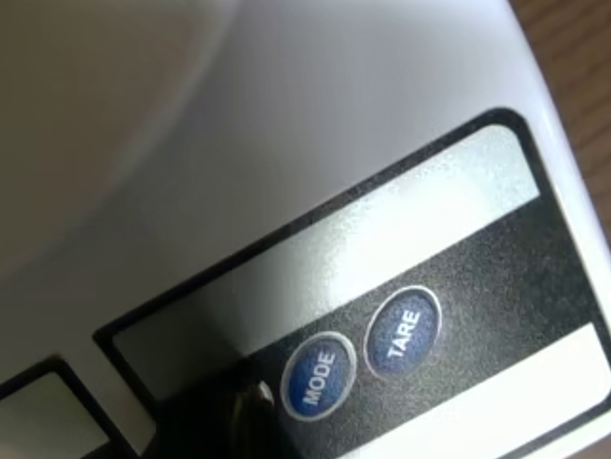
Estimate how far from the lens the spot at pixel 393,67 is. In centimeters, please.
Depth: 8.4 centimeters.
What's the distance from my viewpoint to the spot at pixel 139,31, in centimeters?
The camera is 6.7 centimeters from the spot at pixel 139,31.
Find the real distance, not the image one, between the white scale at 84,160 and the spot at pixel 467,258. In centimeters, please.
Estimated: 5.6 centimeters.
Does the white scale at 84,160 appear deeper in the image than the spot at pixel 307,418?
No.
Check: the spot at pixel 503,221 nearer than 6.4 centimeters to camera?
No.
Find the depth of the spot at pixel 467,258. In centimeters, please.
9.4 centimeters from the camera.
